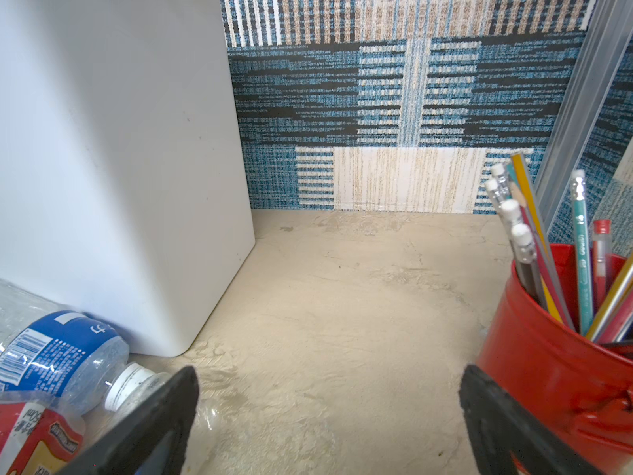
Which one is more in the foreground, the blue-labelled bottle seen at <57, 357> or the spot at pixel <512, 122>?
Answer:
The blue-labelled bottle seen at <57, 357> is closer.
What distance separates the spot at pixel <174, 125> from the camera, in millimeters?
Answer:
220 mm, roughly.
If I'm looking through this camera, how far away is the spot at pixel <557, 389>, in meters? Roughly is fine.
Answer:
The spot at pixel <557, 389> sits about 0.14 m away.
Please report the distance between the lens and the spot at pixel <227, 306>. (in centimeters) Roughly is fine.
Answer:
31 cm from the camera.
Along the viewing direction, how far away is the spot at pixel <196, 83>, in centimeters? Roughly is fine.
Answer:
Maybe 25 cm.
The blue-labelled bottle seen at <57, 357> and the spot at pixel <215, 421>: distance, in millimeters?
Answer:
~117 mm
